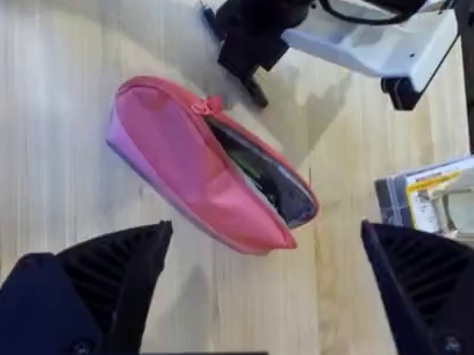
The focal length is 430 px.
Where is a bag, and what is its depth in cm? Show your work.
Location: (215, 171)
Endpoints: (123, 85), (295, 244)
Size in pixels = √((295 − 123)² + (244 − 85)²) = 234 px
Real size ≈ 22.8 cm
Distance from the camera = focal length × real size / size in pixels = 430 × 22.8 / 234 = 41.9 cm
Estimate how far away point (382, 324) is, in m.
0.575
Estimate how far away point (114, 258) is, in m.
0.150
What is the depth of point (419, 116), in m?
0.645
